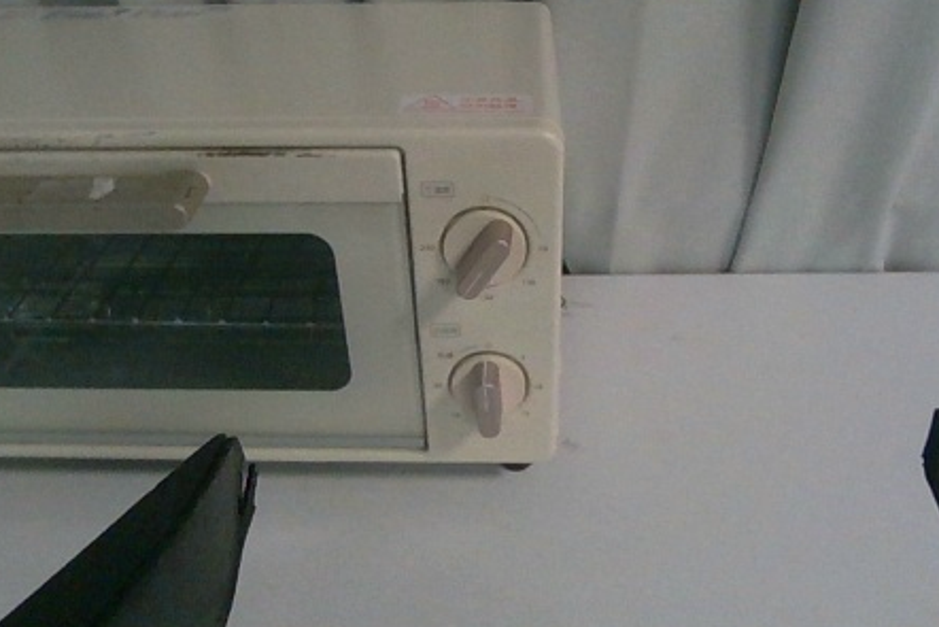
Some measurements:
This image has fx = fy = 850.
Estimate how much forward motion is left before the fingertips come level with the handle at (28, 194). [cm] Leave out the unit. 21.6
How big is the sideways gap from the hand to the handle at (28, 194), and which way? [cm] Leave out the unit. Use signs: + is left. +18.4
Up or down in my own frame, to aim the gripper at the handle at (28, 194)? down
